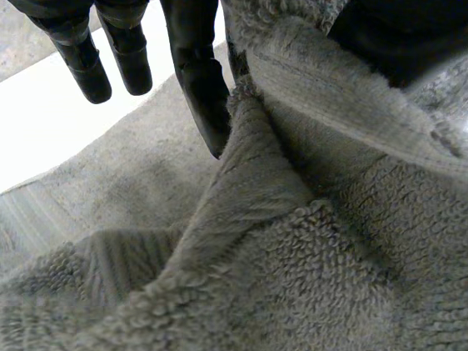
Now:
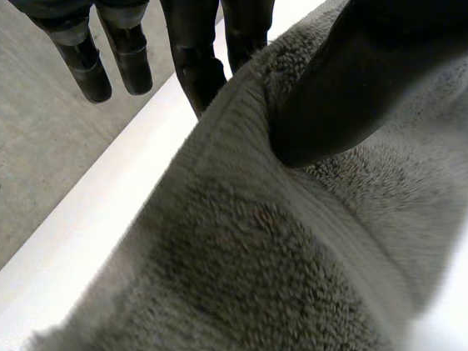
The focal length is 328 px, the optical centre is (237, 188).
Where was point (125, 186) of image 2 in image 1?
[62, 85]
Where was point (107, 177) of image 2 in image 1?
[51, 72]
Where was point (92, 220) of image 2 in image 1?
[11, 111]
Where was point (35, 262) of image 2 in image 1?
out of view
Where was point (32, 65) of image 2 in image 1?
out of view
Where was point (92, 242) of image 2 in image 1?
out of view
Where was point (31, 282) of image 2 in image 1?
out of view
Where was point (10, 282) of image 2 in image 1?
out of view
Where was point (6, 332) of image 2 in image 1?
out of view
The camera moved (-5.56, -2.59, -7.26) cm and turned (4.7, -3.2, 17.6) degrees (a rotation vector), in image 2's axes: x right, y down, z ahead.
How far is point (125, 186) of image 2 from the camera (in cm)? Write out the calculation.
Match in image 1: (62, 85)
Lens distortion: small
Corrected for the turn = (62, 85) rotated by (-4.7, 3.2, -17.6) degrees = (69, 168)
Shift in x = 69 - 125 = -56 px
Pixels from centre = 69 - 237 = -168 px
Depth = (focal length × move right - pixels from centre × move ahead) / shift = (328 × (-5.56) - (-168) × (-7.26)) / (-56) = (-1823.68 - 1219.68) / (-56) = -3043.36 / (-56) = 54.3 cm
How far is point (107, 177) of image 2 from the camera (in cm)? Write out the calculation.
Match in image 1: (51, 72)
Lens distortion: small
Corrected for the turn = (51, 72) rotated by (-4.7, 3.2, -17.6) degrees = (56, 159)
Shift in x = 56 - 107 = -51 px
Pixels from centre = 56 - 237 = -181 px
Depth = (focal length × move right - pixels from centre × move ahead) / shift = (328 × (-5.56) - (-181) × (-7.26)) / (-51) = (-1823.68 - 1314.06) / (-51) = -3137.74 / (-51) = 61.5 cm
